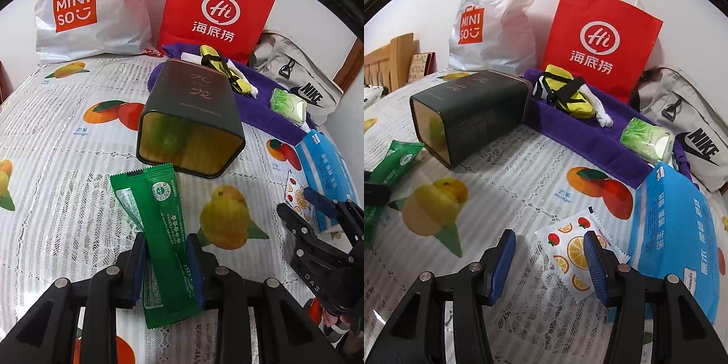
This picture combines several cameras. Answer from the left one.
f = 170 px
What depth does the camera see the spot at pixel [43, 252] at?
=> 3.6 inches
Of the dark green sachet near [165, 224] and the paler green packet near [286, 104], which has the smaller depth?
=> the dark green sachet
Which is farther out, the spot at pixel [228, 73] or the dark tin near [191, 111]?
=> the spot at pixel [228, 73]
